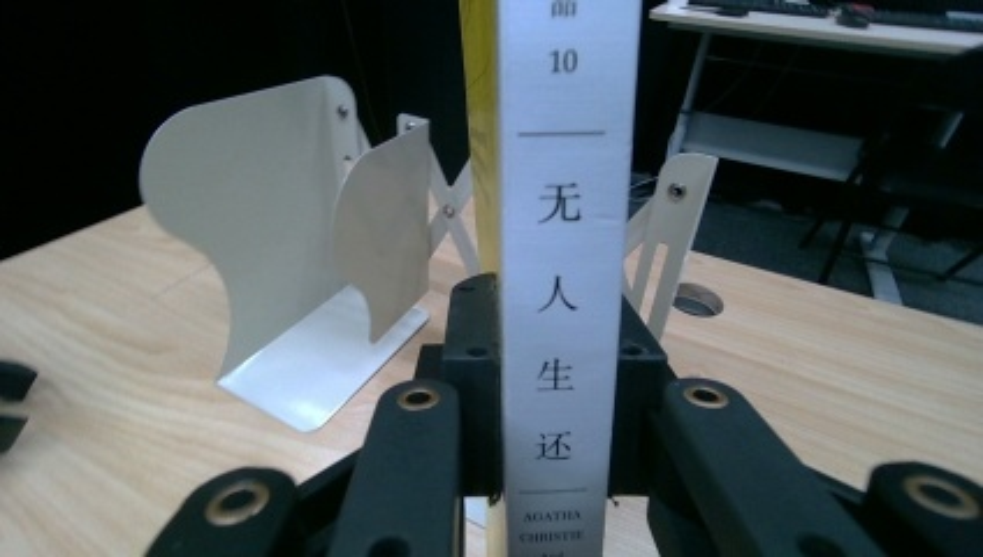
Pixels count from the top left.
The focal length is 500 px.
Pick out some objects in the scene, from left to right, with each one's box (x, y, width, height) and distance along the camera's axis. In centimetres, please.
- white metal bookend: [141, 77, 293, 355]; 38.3 cm
- white metal bookend: [624, 153, 95, 186]; 27.9 cm
- white desk: [649, 0, 334, 304]; 162.4 cm
- black chair: [818, 46, 165, 237]; 149.8 cm

